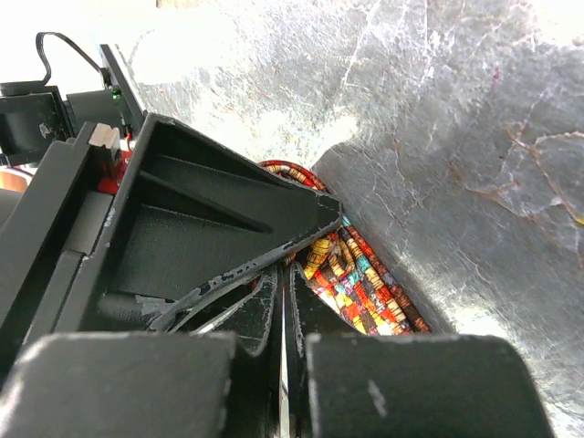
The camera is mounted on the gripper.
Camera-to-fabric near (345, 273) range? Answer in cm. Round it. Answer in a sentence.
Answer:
The estimated depth of the fabric from the camera is 15 centimetres.
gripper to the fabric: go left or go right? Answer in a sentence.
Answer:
Relative to my fingers, the fabric is on my right.
